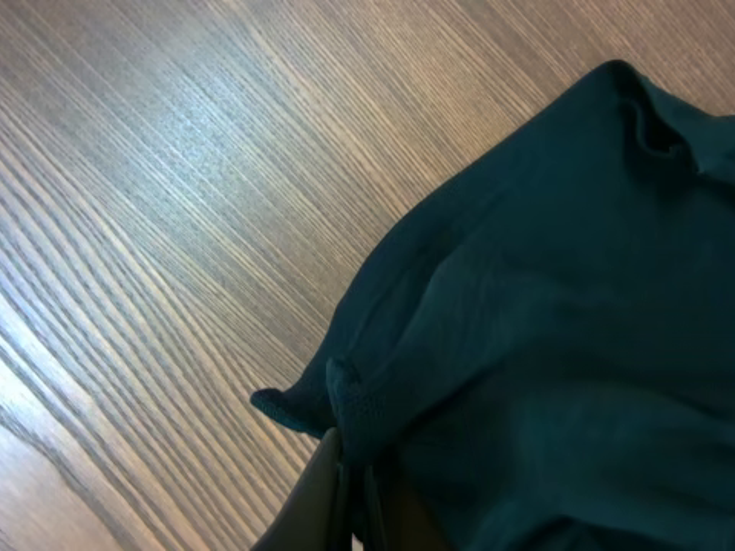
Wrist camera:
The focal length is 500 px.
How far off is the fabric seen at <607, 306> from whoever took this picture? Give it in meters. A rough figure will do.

around 0.30 m

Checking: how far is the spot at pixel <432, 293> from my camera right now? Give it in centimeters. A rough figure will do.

around 28 cm

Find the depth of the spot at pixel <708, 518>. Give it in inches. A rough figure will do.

around 12 in

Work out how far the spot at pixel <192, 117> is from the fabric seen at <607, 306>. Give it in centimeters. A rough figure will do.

around 27 cm

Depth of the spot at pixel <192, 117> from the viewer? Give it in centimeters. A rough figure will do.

around 28 cm

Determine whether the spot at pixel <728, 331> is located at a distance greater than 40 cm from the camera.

no

